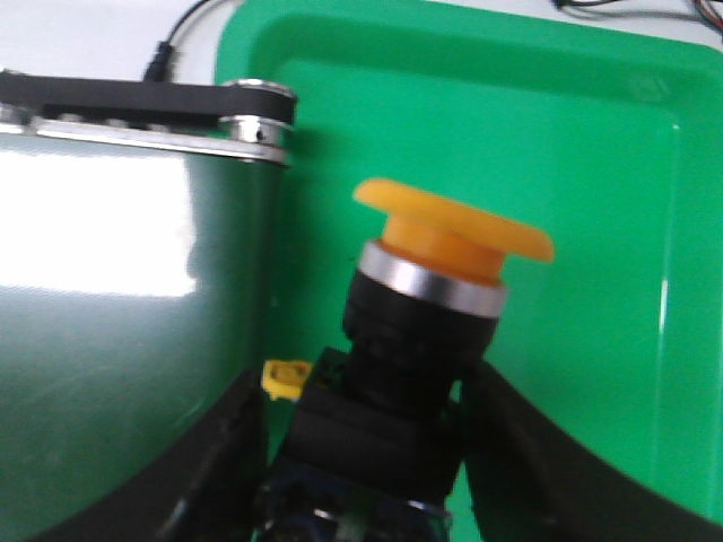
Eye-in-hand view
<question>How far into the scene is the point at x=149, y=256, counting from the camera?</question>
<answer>18.3 cm</answer>
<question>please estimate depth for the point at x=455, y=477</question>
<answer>7.4 cm</answer>
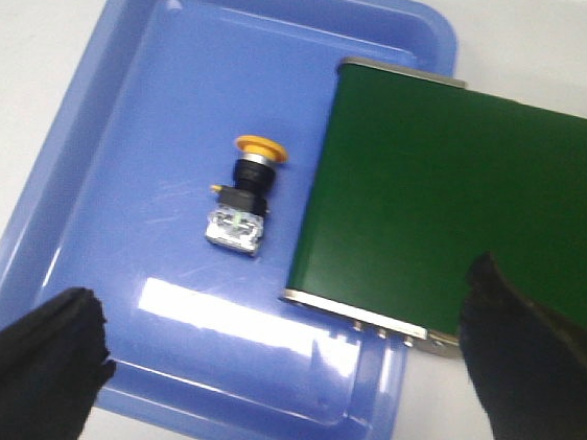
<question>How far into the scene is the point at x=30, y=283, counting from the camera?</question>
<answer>33.8 cm</answer>
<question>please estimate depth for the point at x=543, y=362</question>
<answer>8.0 cm</answer>
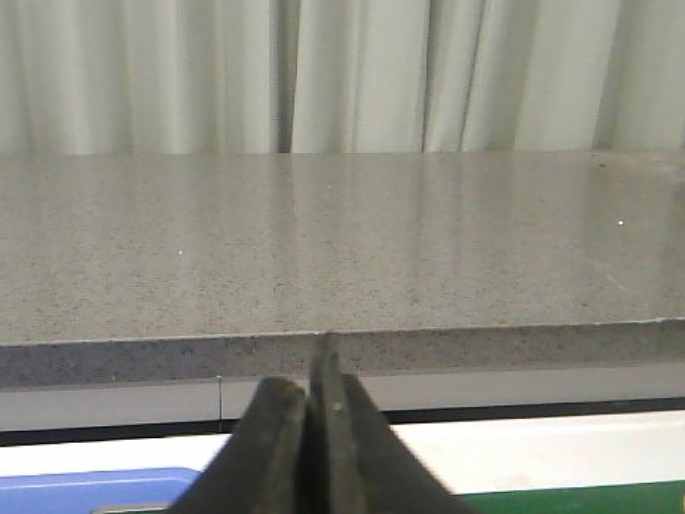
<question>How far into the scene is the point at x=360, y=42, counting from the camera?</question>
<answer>112.5 cm</answer>
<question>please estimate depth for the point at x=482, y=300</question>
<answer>65.8 cm</answer>
